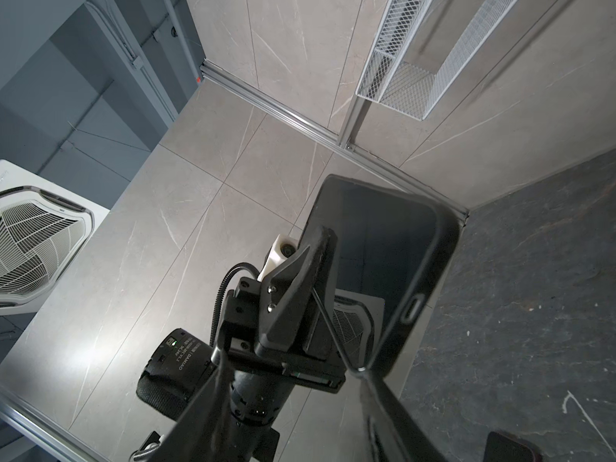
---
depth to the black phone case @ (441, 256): 0.088 metres
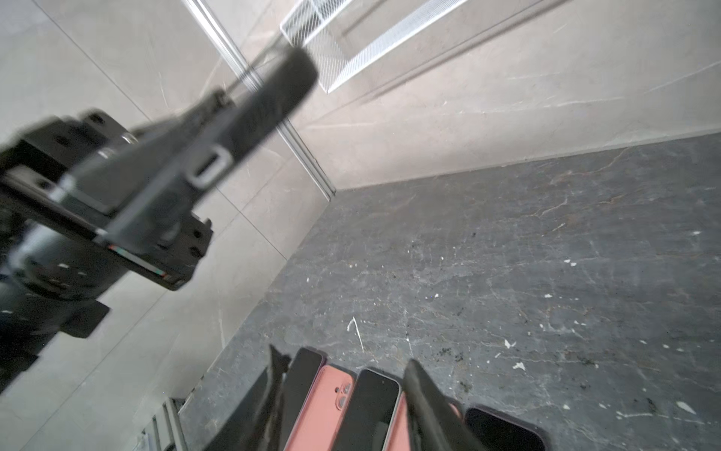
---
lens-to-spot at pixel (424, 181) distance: 0.625 metres
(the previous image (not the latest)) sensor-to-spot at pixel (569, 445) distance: 0.306 metres
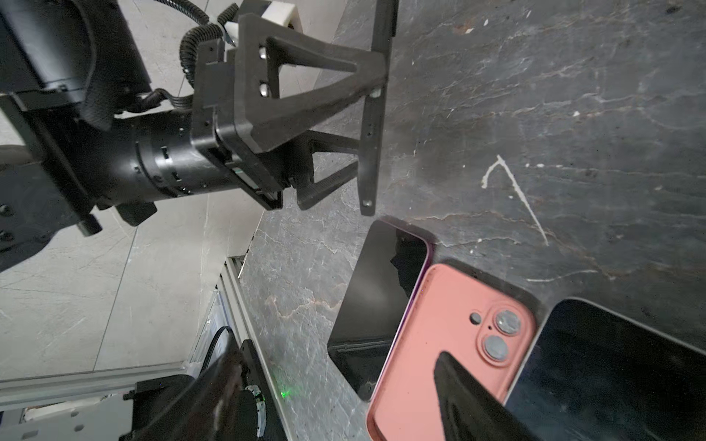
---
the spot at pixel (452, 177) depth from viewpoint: 0.212 metres
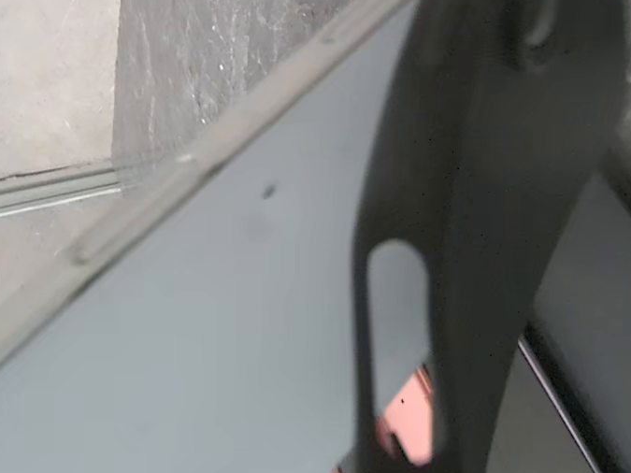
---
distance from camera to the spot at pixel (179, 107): 0.581 metres
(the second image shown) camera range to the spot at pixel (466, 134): 0.531 metres
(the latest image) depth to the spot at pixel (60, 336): 0.085 metres
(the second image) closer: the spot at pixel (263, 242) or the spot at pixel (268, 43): The spot at pixel (268, 43)
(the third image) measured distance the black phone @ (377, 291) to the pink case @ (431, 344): 0.063 metres
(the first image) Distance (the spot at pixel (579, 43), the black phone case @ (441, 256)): 0.513 metres
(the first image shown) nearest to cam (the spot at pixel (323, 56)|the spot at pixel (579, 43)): The spot at pixel (579, 43)
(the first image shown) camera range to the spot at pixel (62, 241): 1.889 metres
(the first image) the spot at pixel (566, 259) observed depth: 0.421 metres
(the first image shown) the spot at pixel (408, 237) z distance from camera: 0.101 metres
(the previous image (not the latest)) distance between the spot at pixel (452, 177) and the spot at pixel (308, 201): 0.124 metres
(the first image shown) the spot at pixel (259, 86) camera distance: 0.812 metres
